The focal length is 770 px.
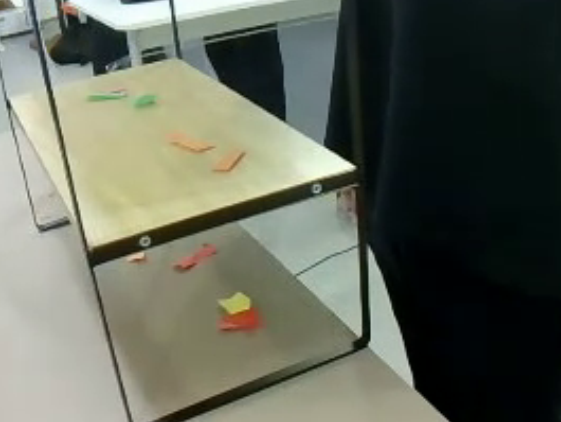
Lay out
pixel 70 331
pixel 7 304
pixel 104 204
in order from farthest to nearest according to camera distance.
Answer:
pixel 7 304 → pixel 70 331 → pixel 104 204

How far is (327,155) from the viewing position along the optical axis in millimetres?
578

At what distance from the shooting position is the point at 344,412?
56.0cm

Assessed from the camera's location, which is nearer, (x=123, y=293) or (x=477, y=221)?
(x=477, y=221)

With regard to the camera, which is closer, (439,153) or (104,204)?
(104,204)

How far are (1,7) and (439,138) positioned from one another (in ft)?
6.502

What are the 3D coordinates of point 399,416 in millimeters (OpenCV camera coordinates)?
(87, 152, 547)

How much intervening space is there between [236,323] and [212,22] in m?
1.455

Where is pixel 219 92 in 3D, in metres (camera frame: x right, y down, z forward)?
(-0.061, -0.117, 0.748)

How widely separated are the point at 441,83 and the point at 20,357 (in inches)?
17.45

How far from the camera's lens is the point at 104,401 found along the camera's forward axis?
596 mm

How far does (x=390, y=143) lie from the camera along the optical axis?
0.718m

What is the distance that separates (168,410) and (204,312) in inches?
5.25

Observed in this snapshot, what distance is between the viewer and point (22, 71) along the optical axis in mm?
3911

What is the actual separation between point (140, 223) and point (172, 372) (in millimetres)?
171

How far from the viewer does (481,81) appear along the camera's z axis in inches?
23.78

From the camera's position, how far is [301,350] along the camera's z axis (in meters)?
0.631

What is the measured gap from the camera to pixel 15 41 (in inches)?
158.70

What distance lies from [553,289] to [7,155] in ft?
2.692

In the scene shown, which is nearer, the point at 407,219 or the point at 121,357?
the point at 121,357

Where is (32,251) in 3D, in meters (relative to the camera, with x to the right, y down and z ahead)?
(-0.281, 0.043, 0.837)

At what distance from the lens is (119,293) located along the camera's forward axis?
0.737 metres

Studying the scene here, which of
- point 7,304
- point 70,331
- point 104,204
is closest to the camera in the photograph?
point 104,204
